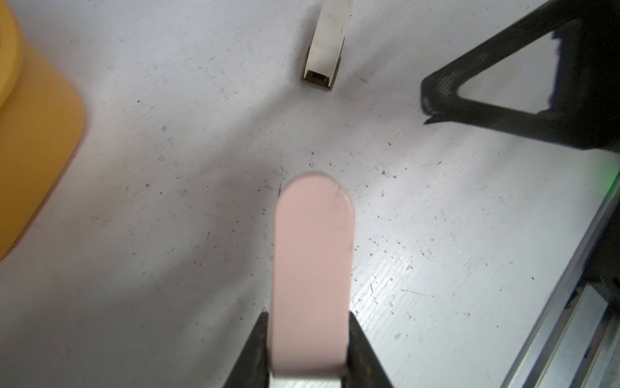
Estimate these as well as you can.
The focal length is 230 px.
Of the pink stapler at (x=313, y=256) and the surface at (x=385, y=159), the one nearer the lens is the pink stapler at (x=313, y=256).
In this image, the depth of the surface at (x=414, y=350) is roughly 16.9 cm.
Of the surface at (x=295, y=23) and the surface at (x=176, y=248), the one nearer the lens is the surface at (x=176, y=248).
Measured point to point, the pink stapler at (x=313, y=256) and the surface at (x=385, y=159) are 15.2 cm apart.
